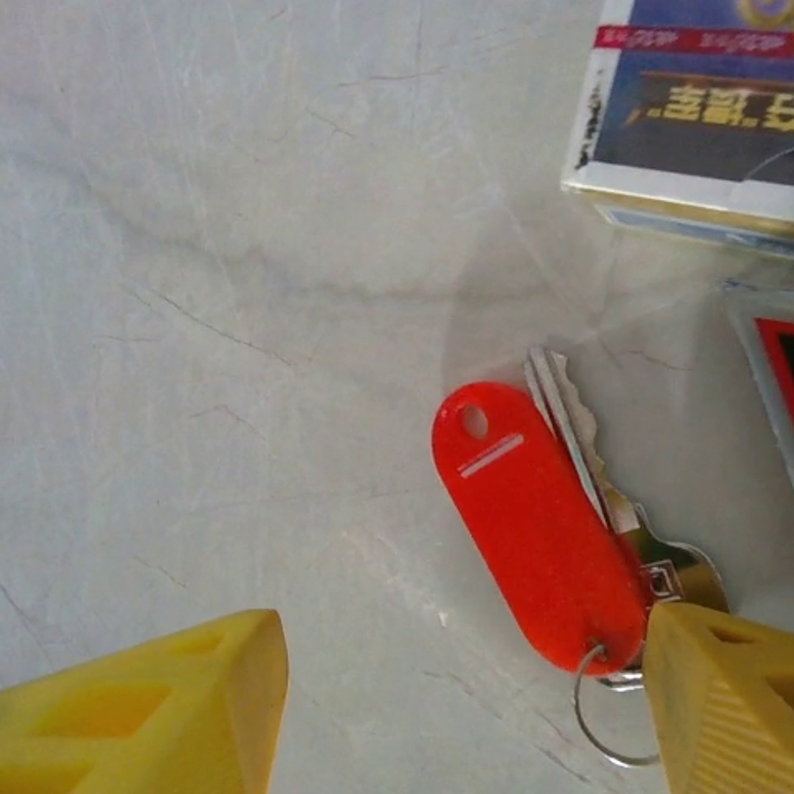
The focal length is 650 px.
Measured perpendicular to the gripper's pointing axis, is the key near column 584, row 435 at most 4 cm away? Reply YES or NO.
YES
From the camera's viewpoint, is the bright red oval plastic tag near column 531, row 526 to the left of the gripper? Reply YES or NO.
NO
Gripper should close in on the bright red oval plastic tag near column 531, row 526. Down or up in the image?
up
